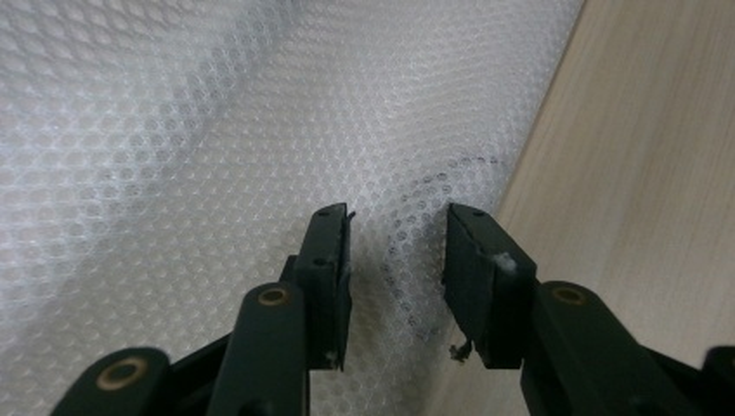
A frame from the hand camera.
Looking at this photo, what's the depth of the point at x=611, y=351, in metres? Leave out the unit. 0.055
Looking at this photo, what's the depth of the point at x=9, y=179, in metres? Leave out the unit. 0.110
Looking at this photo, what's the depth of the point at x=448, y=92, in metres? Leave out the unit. 0.132
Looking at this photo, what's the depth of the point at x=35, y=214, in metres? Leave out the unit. 0.109
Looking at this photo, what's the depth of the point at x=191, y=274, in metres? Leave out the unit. 0.099
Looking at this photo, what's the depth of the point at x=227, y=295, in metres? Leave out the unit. 0.101
